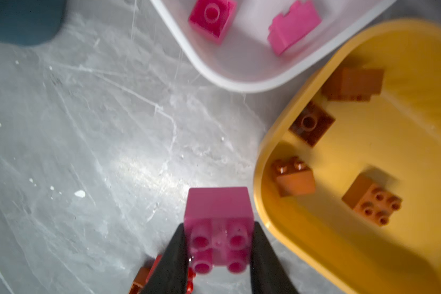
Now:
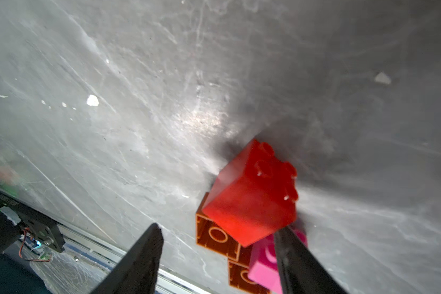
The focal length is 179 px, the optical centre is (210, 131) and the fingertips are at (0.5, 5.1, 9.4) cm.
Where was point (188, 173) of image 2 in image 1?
[131, 252]
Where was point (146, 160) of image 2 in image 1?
[103, 238]
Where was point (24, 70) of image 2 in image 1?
[29, 157]
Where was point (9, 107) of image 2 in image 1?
out of view
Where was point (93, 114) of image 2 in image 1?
[75, 200]
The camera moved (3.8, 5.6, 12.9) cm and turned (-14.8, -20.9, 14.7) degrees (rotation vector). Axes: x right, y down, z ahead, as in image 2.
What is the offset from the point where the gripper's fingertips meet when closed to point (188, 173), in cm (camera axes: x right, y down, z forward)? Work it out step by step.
Same point in image 1: (131, 252)
Lens distortion: small, but non-square pixels can throw off triangulation
Estimated depth: about 13.5 cm
Right of the camera: about -1.6 cm
Down from the camera: about 3.0 cm
From the fingertips = (right, down, depth) - fingertips = (-1.6, 3.0, 13.5) - (0.5, 5.1, 9.4) = (-2.1, -2.1, 4.1) cm
If I closed now, would that point be between the fingertips? no
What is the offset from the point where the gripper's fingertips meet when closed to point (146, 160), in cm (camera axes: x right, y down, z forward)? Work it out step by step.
Same point in image 1: (103, 238)
Lens distortion: small
Corrected for the turn = (103, 238) rotated by (14.8, 20.9, -14.7) degrees = (203, 186)
Shift in x = 203 - 146 = 57 px
Pixels from centre = 203 - 210 = -7 px
Depth = (focal length * move right - pixels from centre * move ahead) / shift = (179 * 3.8 - (-7) * 12.9) / 57 = (680.2 - (-90.3)) / 57 = 770.5 / 57 = 13.5 cm
Right of the camera: about -4.8 cm
Down from the camera: about 2.0 cm
From the fingertips = (right, down, depth) - fingertips = (-4.8, 2.0, 13.5) - (0.5, 5.1, 9.4) = (-5.3, -3.1, 4.1) cm
If I closed now, would that point be between the fingertips? no
